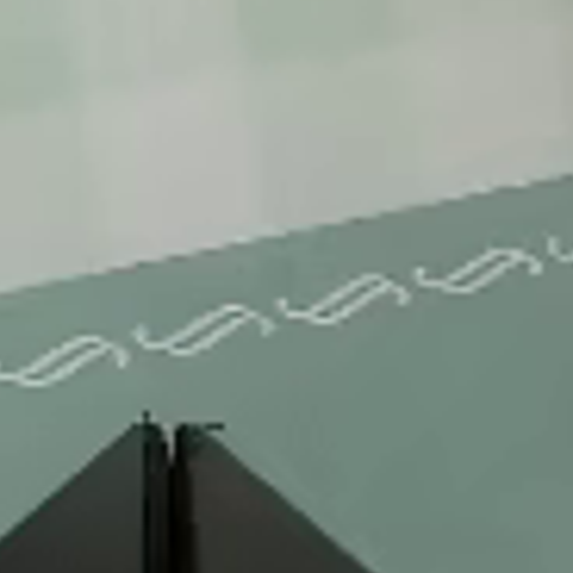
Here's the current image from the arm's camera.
The point at column 569, row 46 appears at a camera distance of 37 centimeters.
Between the point at column 221, row 345 and the point at column 526, row 383, the distance is 8 centimeters.
The distance of the point at column 569, row 46 from the point at column 46, row 133 is about 13 centimeters.
The range from the camera to the point at column 495, row 457 is 37 centimeters.
